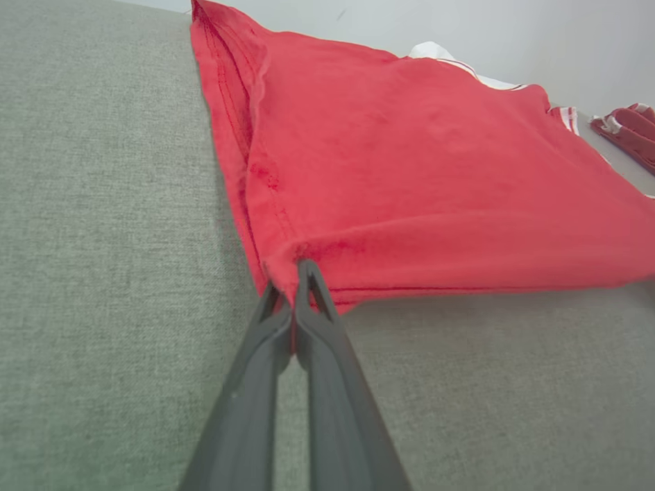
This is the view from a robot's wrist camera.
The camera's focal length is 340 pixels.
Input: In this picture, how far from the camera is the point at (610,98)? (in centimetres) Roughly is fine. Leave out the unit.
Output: 84
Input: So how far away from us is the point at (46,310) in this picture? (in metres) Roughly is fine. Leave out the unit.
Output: 0.11
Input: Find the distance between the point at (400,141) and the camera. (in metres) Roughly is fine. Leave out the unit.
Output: 0.26
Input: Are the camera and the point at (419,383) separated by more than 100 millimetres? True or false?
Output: True
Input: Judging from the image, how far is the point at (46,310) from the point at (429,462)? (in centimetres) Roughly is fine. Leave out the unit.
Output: 16
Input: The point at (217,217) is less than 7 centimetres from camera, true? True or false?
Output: False
